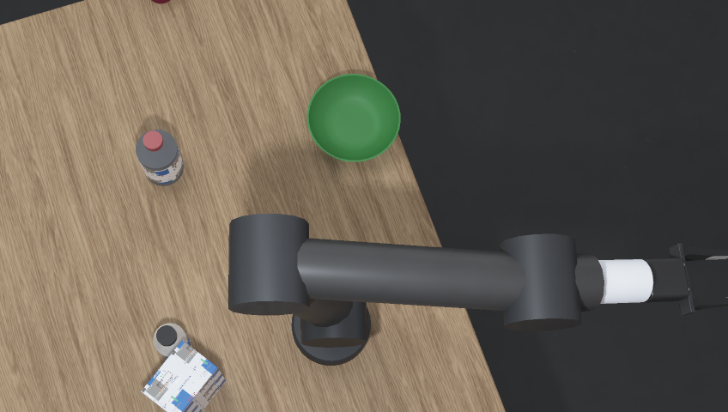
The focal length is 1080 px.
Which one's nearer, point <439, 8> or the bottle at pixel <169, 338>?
the bottle at pixel <169, 338>
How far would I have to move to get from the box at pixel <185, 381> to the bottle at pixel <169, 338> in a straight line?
about 0.09 m
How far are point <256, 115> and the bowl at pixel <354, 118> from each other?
about 0.17 m
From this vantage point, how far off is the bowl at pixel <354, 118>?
about 1.86 m
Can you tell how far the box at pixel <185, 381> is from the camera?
about 1.55 m
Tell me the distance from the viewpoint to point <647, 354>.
about 2.69 m
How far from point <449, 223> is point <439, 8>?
about 0.60 m
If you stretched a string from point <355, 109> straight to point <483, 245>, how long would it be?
about 0.97 m
